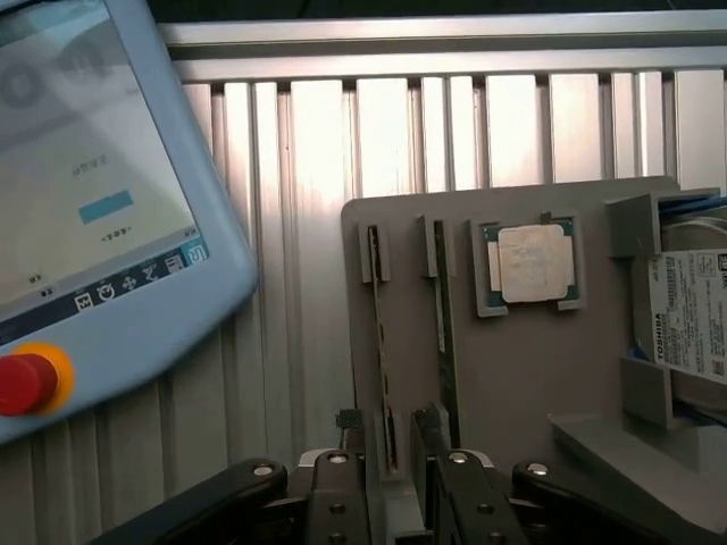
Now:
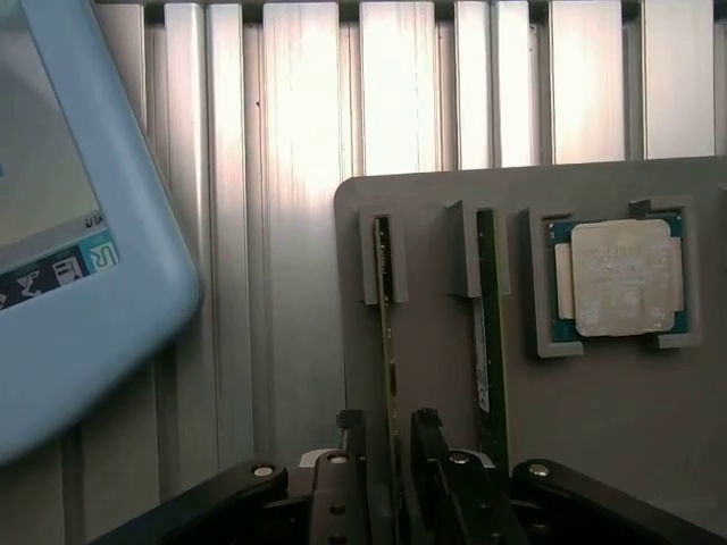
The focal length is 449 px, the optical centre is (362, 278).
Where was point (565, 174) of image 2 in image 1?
[494, 195]
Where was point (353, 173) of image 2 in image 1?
[353, 196]
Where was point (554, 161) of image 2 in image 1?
[491, 185]
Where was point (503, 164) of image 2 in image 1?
[456, 187]
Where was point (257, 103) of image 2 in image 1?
[286, 148]
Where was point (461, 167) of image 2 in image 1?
[428, 190]
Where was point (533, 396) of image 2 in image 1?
[477, 345]
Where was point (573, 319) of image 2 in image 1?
[500, 291]
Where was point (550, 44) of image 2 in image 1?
[487, 104]
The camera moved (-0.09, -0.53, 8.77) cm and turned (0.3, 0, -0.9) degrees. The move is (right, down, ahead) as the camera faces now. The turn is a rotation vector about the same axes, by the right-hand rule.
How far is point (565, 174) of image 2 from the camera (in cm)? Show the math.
In image 1: (494, 195)
Lens distortion: small
Corrected for the turn = (494, 195) rotated by (-0.3, 0, 0.9) degrees = (495, 200)
Parallax in x = 495 - 565 = -70 px
Pixels from centre = 495 - 362 = 133 px
Depth = (focal length * move right - pixels from centre * move ahead) / parallax = (449 * (-0.09) - 133 * 8.77) / (-70) = (-40.41 - 1166.41) / (-70) = -1206.82 / (-70) = 17.2 cm
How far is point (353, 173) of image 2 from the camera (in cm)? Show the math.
In image 1: (353, 196)
Lens distortion: small
Corrected for the turn = (353, 196) rotated by (-0.3, 0, 0.9) degrees = (354, 198)
Parallax in y = 198 - 173 = 25 px
Pixels from centre = 198 - 278 = -80 px
Depth = (focal length * move down - pixels from centre * move ahead) / parallax = (449 * (-0.53) - (-80) * 8.77) / 25 = (-237.97 - (-701.6)) / 25 = 463.63 / 25 = 18.5 cm
